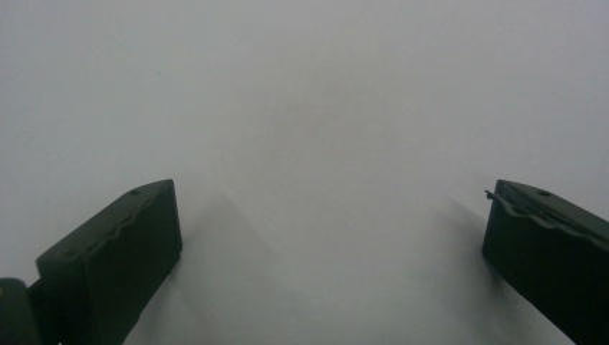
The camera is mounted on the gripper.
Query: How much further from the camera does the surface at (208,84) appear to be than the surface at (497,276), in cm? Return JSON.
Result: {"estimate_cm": 2.4}
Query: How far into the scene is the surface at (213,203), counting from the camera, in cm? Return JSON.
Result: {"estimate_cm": 10.4}
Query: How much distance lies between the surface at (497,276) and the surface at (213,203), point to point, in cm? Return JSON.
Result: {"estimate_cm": 9.4}
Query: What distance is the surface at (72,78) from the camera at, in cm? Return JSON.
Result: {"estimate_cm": 12.4}
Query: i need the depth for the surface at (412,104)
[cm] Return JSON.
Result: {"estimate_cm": 11.9}
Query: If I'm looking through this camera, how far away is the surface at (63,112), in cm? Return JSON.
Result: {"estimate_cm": 11.7}
